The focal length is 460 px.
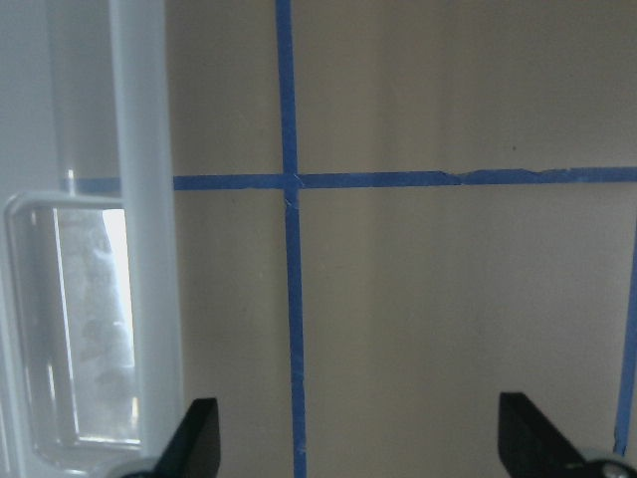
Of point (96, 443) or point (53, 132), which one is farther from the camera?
point (96, 443)

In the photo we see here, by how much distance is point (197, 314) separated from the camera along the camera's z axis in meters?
0.340

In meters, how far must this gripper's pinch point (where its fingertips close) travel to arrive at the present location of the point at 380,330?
0.179

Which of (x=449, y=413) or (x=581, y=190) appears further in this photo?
(x=449, y=413)

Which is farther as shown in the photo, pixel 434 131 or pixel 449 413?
pixel 449 413

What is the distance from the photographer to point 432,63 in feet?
0.982

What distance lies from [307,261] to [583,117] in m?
0.207

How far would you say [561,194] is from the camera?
31.2 centimetres

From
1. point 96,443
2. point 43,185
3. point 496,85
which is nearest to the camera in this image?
point 496,85

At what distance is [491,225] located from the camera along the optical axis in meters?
0.318

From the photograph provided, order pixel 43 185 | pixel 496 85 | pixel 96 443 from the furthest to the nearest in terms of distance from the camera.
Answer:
1. pixel 96 443
2. pixel 43 185
3. pixel 496 85

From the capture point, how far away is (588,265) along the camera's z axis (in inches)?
12.61

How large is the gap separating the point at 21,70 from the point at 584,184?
0.387 metres

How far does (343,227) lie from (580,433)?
237mm

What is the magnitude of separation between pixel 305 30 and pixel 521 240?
20.2 centimetres

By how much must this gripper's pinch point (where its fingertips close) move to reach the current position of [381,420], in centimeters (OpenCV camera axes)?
(3.4, 8.0, 19.0)

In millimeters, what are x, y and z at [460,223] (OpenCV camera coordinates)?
(96, -11, 319)

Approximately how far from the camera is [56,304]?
34.3 centimetres

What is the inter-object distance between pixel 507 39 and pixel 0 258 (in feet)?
1.253

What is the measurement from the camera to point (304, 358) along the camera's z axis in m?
0.343

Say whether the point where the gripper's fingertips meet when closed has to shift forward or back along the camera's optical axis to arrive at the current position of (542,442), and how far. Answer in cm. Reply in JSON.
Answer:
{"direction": "back", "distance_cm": 4.5}

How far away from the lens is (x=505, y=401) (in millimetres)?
140

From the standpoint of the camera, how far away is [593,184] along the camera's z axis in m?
0.310

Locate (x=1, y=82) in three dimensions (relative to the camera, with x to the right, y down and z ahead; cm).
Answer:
(-21.7, -10.7, 31.3)

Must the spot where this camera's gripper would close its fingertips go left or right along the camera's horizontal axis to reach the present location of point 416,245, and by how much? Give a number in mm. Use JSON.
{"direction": "right", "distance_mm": 55}

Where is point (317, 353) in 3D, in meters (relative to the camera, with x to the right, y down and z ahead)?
(-0.003, 0.084, 0.342)

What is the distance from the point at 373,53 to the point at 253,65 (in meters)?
0.079
